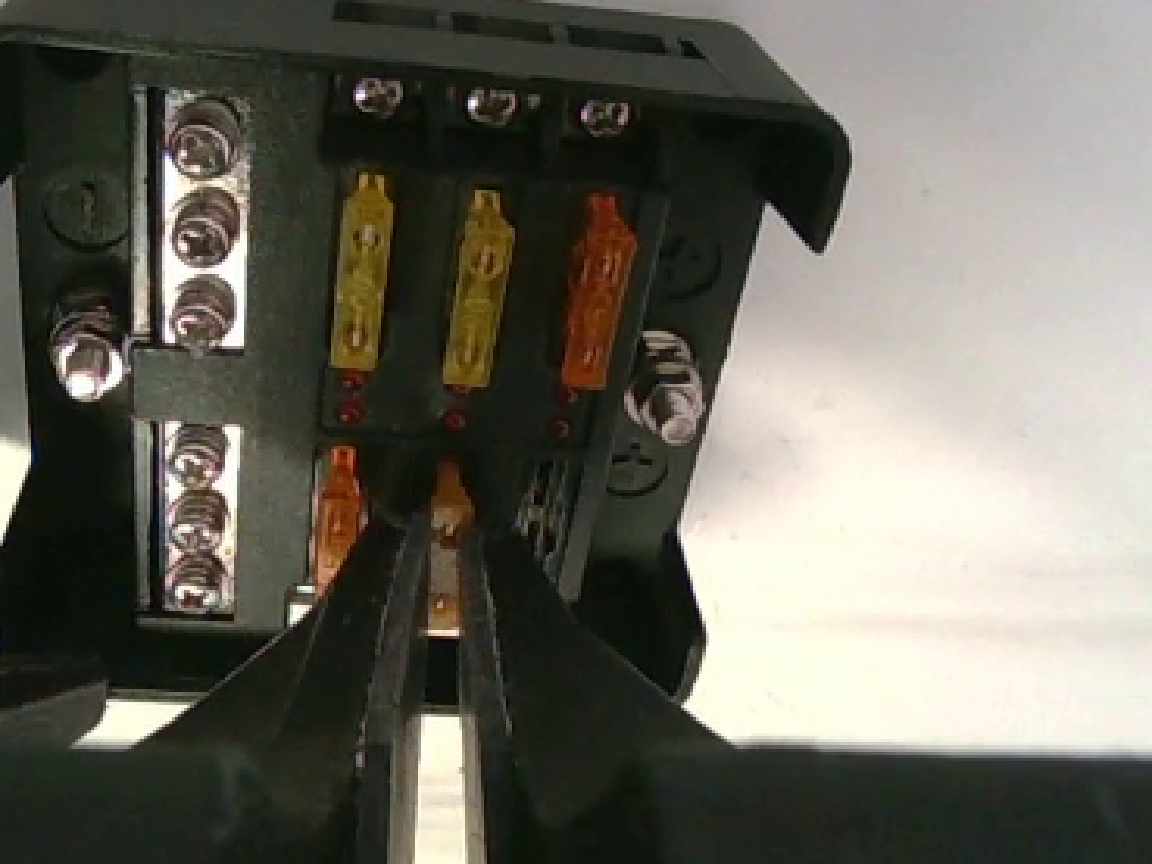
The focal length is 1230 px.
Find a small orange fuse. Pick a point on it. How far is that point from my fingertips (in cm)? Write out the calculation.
Where the fingertips would meet: pixel (418, 540), depth ~ 14.9 cm
Small orange fuse: pixel (604, 251), depth ~ 13.2 cm
Ahead = object depth - fingertip depth = 13.2 - 14.9 = -1.7 cm
Right of the fingertips ~ 2.1 cm
Down from the fingertips ~ -3.3 cm
Straight-line distance = sqrt(ahead**2 + right**2 + down**2) = sqrt((-1.7)**2 + 2.1**2 + (-3.3)**2) = 4.3 cm
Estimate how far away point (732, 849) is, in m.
0.03
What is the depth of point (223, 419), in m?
0.14
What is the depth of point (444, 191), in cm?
13.1
